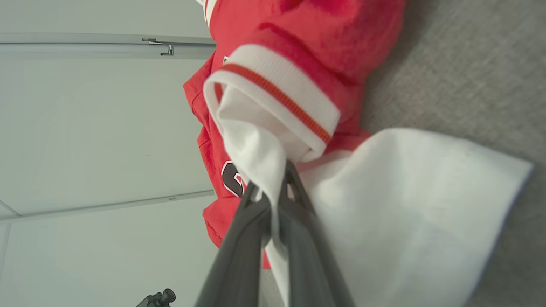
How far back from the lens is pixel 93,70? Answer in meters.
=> 0.618 meters.
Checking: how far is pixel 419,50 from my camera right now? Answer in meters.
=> 0.084 meters.
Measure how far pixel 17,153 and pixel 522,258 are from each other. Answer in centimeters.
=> 102.5 centimeters.
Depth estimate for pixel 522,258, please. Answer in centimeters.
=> 7.3 centimeters.
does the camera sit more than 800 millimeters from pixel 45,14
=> Nope.
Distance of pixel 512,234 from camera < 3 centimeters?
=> Nope.
